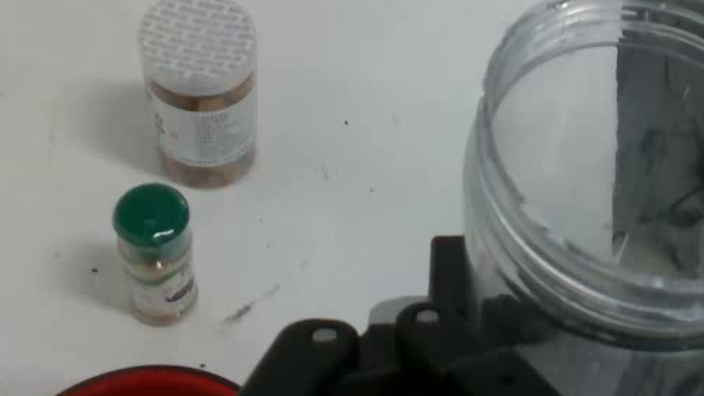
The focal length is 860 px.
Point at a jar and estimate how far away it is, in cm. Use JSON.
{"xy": [197, 37], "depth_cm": 48.8}
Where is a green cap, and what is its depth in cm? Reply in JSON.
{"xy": [153, 212], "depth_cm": 44.5}
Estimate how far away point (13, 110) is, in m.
0.57
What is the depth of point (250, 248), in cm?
55.5
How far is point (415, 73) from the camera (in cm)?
65.1
